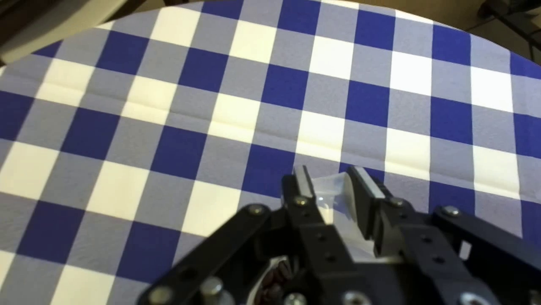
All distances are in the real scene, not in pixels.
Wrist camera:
Input: Find the distance between point [359, 61] and point [466, 142].
Output: about 127 mm
Input: Tell me how far into the scene point [466, 142] sits, measured from the camera.
Output: about 291 mm
Input: I need to know: is point [297, 186] nearer the camera than point [498, 55] is?
Output: yes
Input: For point [90, 212] and point [359, 61], which is farther from the camera?
Output: point [359, 61]
Input: Range to point [129, 155]?
Output: about 277 mm
